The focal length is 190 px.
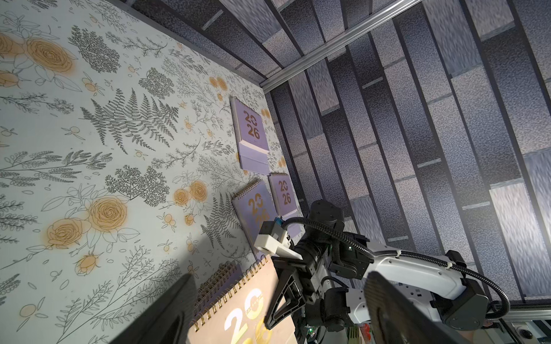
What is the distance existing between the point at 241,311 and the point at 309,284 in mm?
124

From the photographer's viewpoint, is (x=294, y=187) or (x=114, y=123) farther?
(x=294, y=187)

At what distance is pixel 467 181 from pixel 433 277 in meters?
0.472

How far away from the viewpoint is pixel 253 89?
757mm

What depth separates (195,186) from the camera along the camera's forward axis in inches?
14.82

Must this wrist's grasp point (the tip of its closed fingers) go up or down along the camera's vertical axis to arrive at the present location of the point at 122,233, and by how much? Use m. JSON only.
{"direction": "down", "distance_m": 0.027}

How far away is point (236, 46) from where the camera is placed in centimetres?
60.8

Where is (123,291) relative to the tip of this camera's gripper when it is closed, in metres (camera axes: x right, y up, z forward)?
(-0.190, -0.087, 0.140)

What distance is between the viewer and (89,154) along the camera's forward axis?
24.5 centimetres

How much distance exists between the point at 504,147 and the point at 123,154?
3.253 feet

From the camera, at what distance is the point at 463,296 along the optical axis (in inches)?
14.14

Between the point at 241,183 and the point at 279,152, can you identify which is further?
the point at 279,152

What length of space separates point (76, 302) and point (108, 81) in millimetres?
274

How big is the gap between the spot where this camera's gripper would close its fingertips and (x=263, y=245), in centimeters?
22.8

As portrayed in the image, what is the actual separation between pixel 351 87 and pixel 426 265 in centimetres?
61.8

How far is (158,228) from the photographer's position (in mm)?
293

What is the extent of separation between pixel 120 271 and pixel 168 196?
0.372 ft

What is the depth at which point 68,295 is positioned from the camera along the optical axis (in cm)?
19.7

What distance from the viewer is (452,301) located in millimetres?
376

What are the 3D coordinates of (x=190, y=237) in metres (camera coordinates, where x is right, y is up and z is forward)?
(-0.152, -0.108, 0.336)

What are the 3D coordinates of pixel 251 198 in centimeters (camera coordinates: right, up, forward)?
(-7.0, -6.8, 50.9)

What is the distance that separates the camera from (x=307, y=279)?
1.092ft

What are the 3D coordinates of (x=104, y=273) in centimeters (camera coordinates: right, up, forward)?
(-20.4, -11.3, 22.5)

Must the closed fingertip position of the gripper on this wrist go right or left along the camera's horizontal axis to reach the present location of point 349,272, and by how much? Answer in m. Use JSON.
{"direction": "right", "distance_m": 0.140}

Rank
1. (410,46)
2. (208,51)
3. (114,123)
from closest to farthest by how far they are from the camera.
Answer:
1. (114,123)
2. (208,51)
3. (410,46)

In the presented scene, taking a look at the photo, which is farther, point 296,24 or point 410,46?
point 410,46

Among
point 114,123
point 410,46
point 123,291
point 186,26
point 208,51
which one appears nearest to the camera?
point 123,291
